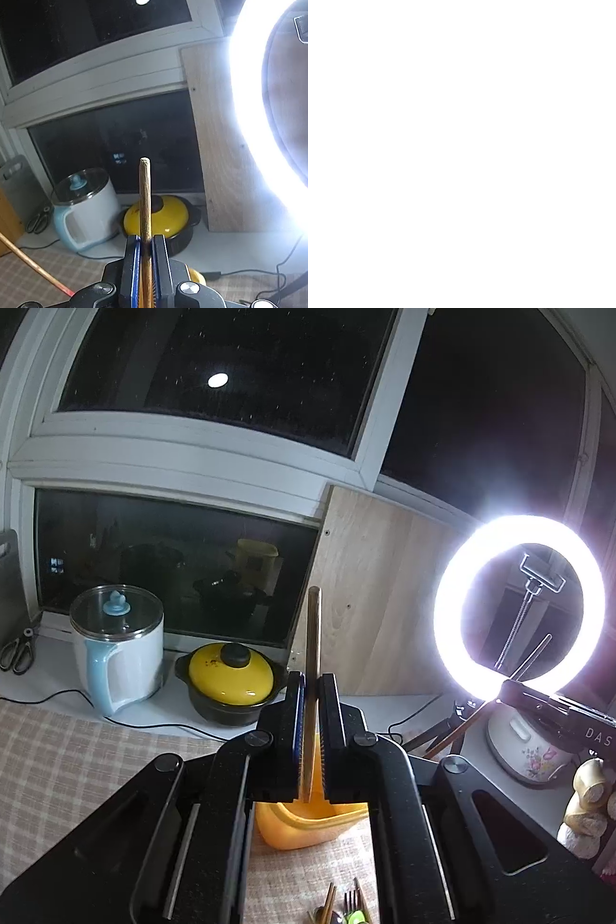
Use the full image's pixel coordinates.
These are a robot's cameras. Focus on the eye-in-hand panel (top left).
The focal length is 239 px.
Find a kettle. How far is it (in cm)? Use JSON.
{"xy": [87, 213], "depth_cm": 56.2}
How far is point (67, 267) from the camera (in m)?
0.56
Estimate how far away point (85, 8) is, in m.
0.45
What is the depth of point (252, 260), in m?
0.44
